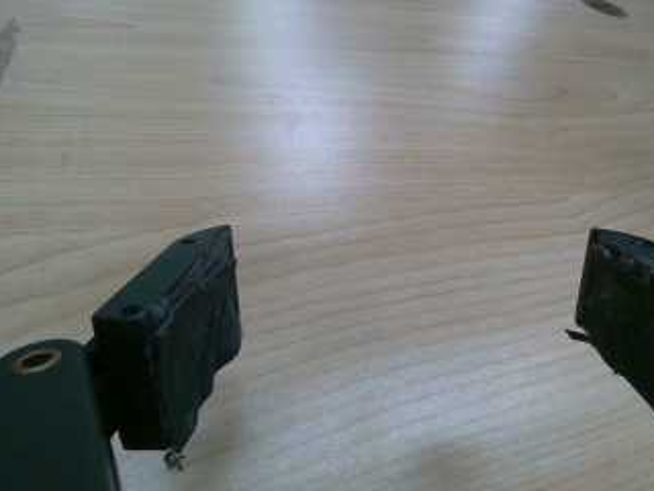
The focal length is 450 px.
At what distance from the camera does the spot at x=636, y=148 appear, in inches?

About 9.3 inches from the camera.

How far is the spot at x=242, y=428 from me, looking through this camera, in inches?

Depth: 4.3 inches.

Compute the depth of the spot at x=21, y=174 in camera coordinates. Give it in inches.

Roughly 6.2 inches.

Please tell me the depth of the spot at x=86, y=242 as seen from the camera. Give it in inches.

The camera is 5.6 inches from the spot at x=86, y=242.

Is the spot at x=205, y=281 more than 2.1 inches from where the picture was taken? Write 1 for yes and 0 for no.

1

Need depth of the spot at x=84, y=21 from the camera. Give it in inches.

It's about 9.1 inches away.

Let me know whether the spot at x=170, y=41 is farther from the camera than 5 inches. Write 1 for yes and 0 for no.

1

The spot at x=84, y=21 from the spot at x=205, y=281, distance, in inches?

Looks like 8.5 inches.

